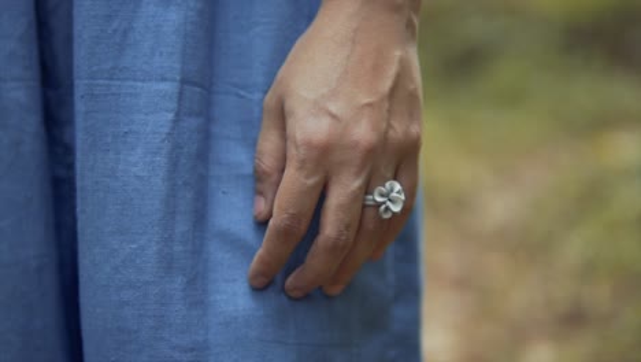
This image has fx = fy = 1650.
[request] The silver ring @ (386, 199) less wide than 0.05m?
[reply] yes
